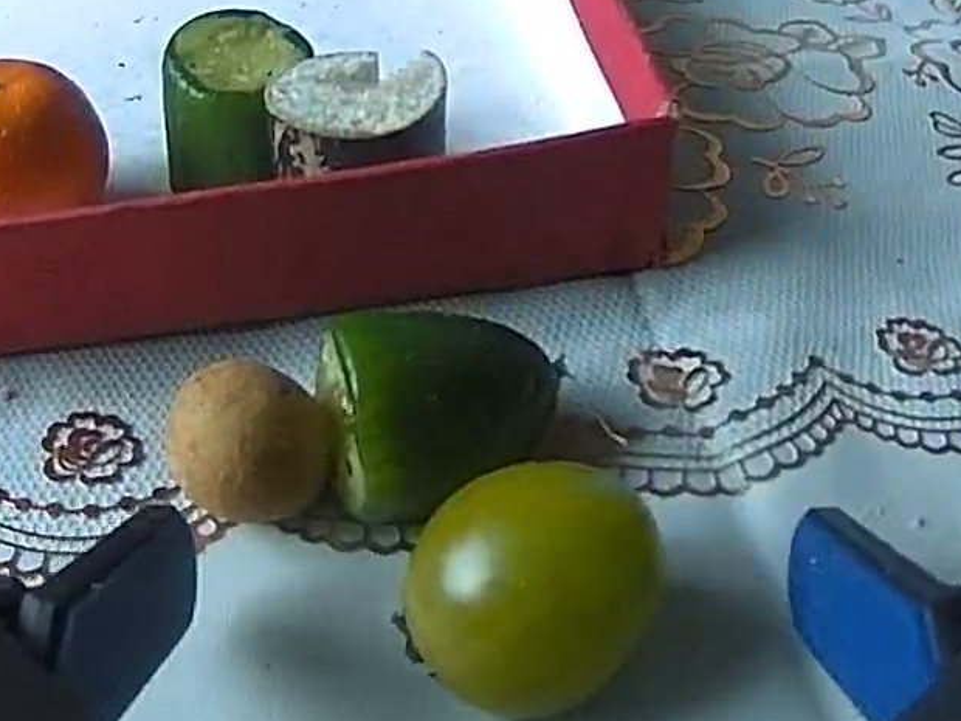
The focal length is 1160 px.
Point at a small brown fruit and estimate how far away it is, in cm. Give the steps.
Pixel: (245, 441)
Edges: (166, 441), (335, 441)
Apparent size = 335 - 166 = 169 px
Actual size ≈ 2.5 cm
Depth = focal length * actual size / apparent size = 1160 * 2.5 / 169 = 17.2 cm
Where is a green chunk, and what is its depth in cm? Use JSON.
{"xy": [436, 410], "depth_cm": 16.9}
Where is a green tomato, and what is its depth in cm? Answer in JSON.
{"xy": [535, 591], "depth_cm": 13.6}
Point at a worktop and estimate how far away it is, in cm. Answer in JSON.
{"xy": [840, 129], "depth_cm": 27.9}
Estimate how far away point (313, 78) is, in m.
0.22
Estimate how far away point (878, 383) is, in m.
0.21
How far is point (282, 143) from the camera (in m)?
0.21
